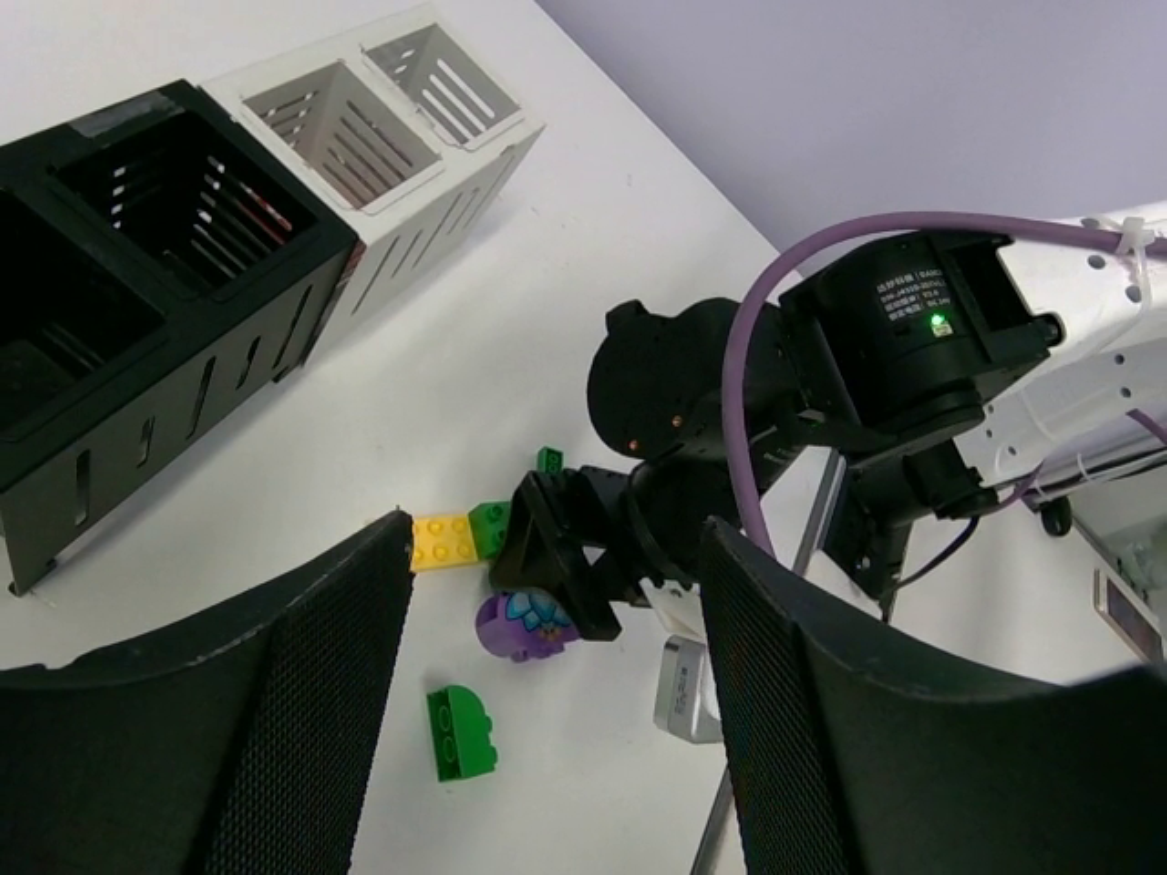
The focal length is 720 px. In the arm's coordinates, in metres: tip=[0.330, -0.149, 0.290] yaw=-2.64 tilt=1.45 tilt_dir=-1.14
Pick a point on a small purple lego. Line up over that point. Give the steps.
Small purple lego: at (524, 627)
Spot straight below the gripper: (281, 724)
Offset right in the picture ~ 0.118 m
Offset up in the picture ~ 0.062 m
Picture right, in the arm's axes = (cos(yaw), sin(yaw)) = (cos(-2.64), sin(-2.64)) = (-0.877, -0.481)
Picture up, in the arm's axes = (-sin(yaw), cos(yaw)) = (0.481, -0.877)
Move = offset right * picture right + offset up * picture up = 0.118 * (-0.877, -0.481) + 0.062 * (0.481, -0.877) = (-0.074, -0.111) m
Target = tip + move = (0.330, -0.149) + (-0.074, -0.111) = (0.256, -0.260) m
Distance to move = sqrt((-0.074)**2 + (-0.111)**2) = 0.133 m
Already lined up (within 0.02 m)? 0.133 >= 0.02, so no
